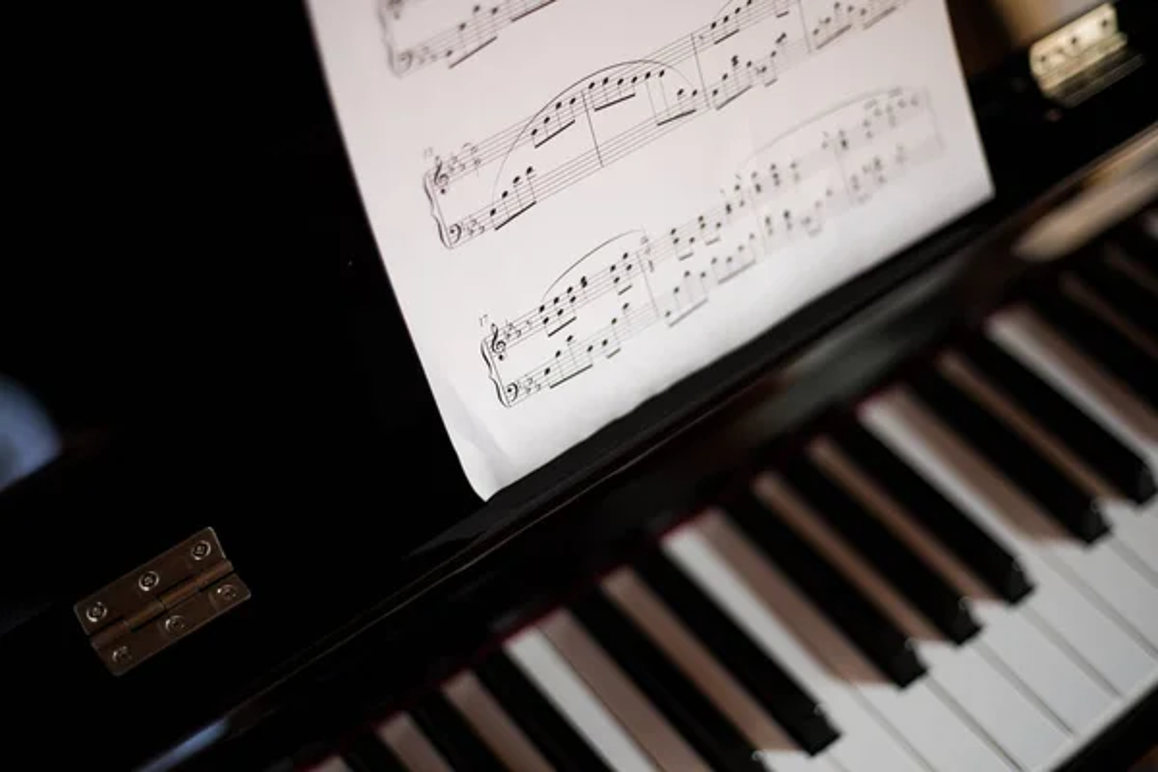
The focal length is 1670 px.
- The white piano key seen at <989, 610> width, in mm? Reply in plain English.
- Side to side, the width of the white piano key seen at <989, 610> is about 19 mm.
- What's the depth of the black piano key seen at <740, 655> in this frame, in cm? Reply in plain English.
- In camera coordinates, the black piano key seen at <740, 655> has a depth of 60.2 cm.
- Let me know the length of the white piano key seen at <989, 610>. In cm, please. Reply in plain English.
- The actual length of the white piano key seen at <989, 610> is close to 14.5 cm.
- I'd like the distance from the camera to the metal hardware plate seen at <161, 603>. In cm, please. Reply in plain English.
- The depth of the metal hardware plate seen at <161, 603> is 52.1 cm.
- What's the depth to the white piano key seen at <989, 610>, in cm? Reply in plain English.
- The camera is separated from the white piano key seen at <989, 610> by 62.0 cm.
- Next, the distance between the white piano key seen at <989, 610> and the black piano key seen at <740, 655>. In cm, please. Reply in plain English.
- The real-world distance between the white piano key seen at <989, 610> and the black piano key seen at <740, 655> is approximately 9.7 cm.
